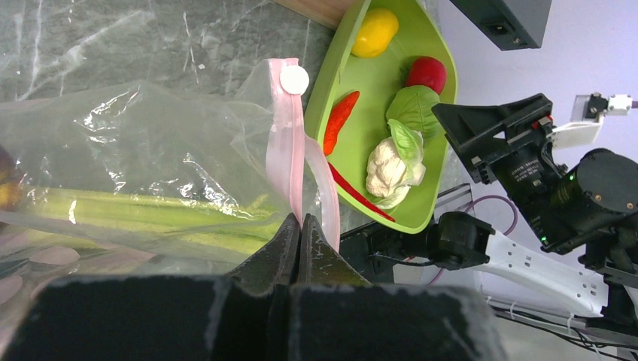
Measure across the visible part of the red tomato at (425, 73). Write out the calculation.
Actual span ≈ 6.5 cm
Edge pixels: (410, 70), (446, 78)
Span in pixels = sqrt((446 - 410)^2 + (78 - 70)^2) = 37 px
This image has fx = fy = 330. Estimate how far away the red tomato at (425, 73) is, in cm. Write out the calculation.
Distance = focal length * actual span / span in pixels = 330 * 6.5 / 37 = 58.0 cm
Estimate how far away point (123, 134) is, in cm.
32.3
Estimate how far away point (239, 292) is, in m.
0.040
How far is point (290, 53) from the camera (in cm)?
46.4
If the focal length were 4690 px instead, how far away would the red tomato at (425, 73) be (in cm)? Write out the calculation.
Distance = focal length * actual span / span in pixels = 4690 * 6.5 / 37 = 823.9 cm
